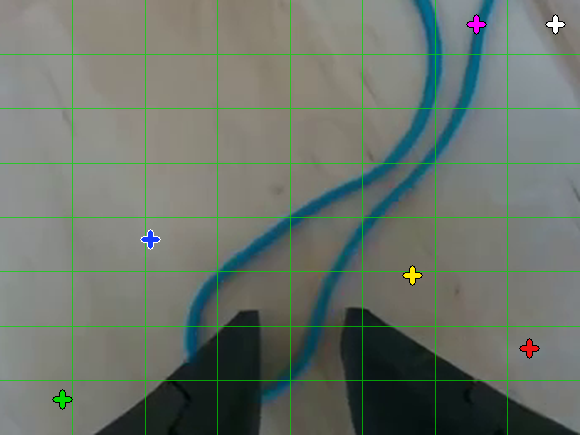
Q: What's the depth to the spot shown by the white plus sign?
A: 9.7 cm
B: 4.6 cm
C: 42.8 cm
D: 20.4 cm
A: A: 9.7 cm
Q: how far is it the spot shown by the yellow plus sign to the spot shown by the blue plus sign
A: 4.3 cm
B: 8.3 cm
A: A: 4.3 cm
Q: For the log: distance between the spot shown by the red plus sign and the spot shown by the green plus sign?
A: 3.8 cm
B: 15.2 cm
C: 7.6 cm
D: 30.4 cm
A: C: 7.6 cm
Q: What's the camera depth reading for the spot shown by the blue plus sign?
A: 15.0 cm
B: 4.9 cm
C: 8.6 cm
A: C: 8.6 cm
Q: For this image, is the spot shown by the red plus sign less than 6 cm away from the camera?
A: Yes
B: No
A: B: No
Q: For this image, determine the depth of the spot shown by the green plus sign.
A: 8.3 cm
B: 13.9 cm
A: A: 8.3 cm
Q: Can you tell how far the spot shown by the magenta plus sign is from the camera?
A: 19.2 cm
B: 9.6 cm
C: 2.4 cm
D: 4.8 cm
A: B: 9.6 cm
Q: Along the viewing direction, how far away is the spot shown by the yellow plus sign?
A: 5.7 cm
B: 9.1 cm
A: B: 9.1 cm
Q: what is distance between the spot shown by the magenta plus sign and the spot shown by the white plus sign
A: 1.4 cm.
